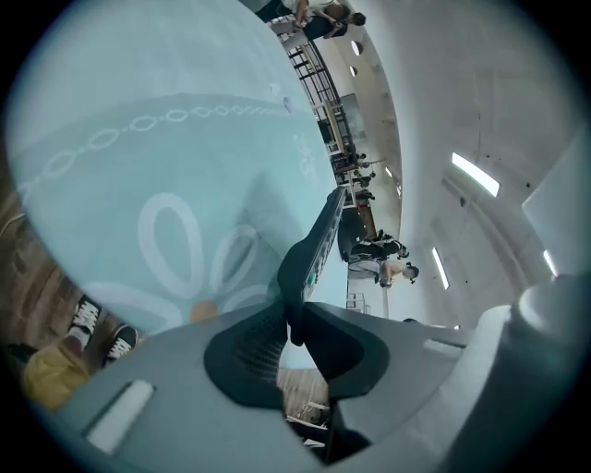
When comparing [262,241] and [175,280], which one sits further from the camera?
[262,241]

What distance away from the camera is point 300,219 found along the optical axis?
0.797ft

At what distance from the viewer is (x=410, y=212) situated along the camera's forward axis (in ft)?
12.160

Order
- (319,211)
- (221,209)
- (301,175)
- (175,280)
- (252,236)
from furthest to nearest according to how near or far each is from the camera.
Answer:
(319,211) → (301,175) → (252,236) → (221,209) → (175,280)

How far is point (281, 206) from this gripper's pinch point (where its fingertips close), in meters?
0.125

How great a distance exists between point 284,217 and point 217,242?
11.2cm

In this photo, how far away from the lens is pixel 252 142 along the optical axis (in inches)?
5.78

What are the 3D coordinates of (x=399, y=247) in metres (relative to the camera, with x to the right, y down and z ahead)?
(2.062, 0.248, 2.389)

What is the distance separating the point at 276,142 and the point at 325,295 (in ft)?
1.099

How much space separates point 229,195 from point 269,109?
0.194 meters

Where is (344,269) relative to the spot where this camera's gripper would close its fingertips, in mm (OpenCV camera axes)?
(230, 113, 528)

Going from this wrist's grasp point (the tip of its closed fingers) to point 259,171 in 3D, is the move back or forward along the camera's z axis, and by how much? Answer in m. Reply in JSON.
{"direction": "forward", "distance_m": 0.046}

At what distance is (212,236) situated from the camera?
9.4cm

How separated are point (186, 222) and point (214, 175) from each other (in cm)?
4.6

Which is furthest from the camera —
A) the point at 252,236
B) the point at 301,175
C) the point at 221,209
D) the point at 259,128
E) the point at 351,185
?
the point at 351,185

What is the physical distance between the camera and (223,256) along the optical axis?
0.100 m

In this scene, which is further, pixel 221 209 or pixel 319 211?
pixel 319 211

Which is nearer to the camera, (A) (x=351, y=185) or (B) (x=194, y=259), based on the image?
(B) (x=194, y=259)

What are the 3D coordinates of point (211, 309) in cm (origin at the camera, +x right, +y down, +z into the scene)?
(-5.9, 5.2, 8.2)

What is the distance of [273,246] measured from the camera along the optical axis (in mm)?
163

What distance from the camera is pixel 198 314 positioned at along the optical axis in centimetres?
7.3

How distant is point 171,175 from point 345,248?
22.78 inches

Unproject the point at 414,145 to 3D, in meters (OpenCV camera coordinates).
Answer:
(2.931, -2.206, 2.463)

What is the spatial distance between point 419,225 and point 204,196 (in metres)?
5.799

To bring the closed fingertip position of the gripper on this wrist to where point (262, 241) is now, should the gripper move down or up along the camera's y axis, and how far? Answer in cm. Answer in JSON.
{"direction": "up", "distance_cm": 4.6}

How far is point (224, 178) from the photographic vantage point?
10.9cm

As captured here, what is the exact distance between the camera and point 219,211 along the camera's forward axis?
0.101 meters
